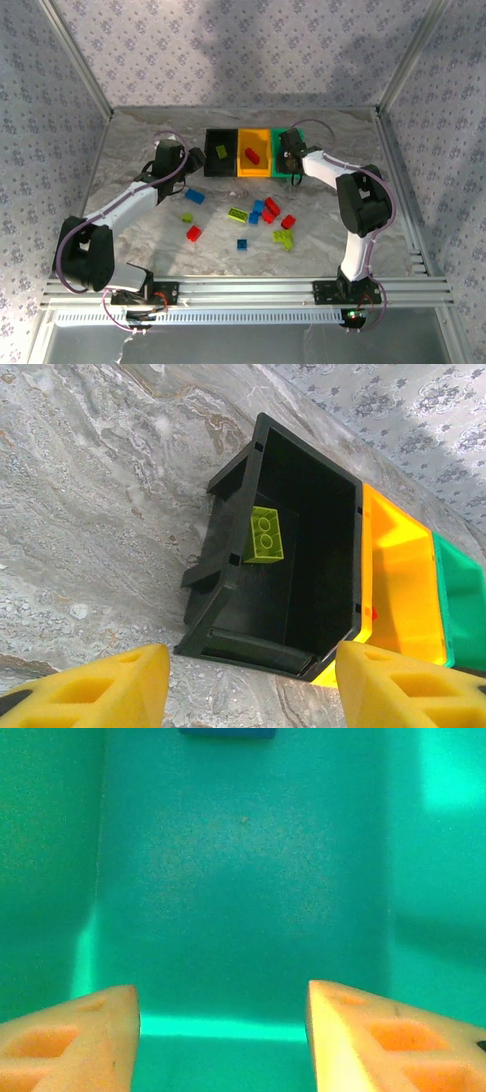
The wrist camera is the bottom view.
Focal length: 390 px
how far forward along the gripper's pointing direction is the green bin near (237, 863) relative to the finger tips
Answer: Roughly 5.0 centimetres ahead of the tips.
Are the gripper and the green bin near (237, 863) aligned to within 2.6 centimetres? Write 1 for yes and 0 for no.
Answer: 1
